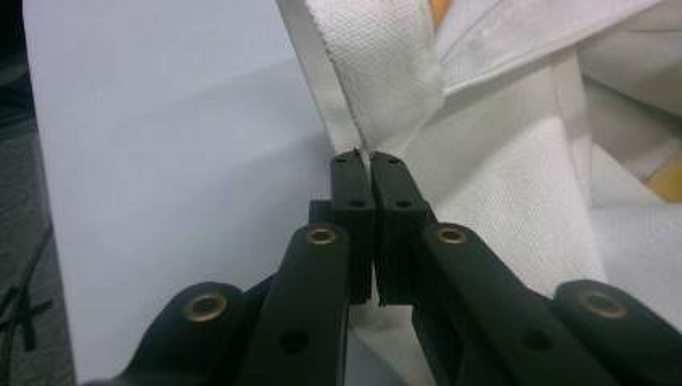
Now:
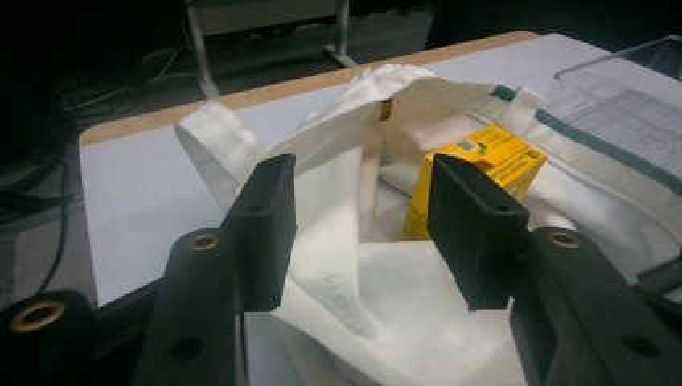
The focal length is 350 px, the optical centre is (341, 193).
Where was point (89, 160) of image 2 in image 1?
[37, 21]
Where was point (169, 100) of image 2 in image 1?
out of view
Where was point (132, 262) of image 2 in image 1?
[118, 209]
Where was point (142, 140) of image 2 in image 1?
out of view
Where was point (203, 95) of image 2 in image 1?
out of view
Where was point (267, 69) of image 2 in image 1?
out of view
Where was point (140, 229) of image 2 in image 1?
[129, 145]
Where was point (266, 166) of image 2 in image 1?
on the gripper
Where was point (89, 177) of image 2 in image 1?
[38, 51]
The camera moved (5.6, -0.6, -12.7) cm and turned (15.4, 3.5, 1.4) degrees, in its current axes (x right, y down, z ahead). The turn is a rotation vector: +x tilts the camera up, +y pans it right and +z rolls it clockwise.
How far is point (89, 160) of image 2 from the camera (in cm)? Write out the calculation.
In image 1: (37, 21)
Lens distortion: small
Corrected for the turn = (37, 21) rotated by (-15.4, -3.5, -1.4) degrees = (24, 128)
Disparity in x = 24 - 89 = -65 px
Pixels from centre = 24 - 341 = -317 px
Depth = (focal length * move right - pixels from centre * move ahead) / disparity = (350 * 5.6 - (-317) * (-12.7)) / (-65) = (1960 - 4025.9) / (-65) = -2065.9 / (-65) = 31.8 cm
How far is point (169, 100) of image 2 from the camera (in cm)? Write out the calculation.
In image 1: out of view, so can't triangulate
Depth: about 161.4 cm
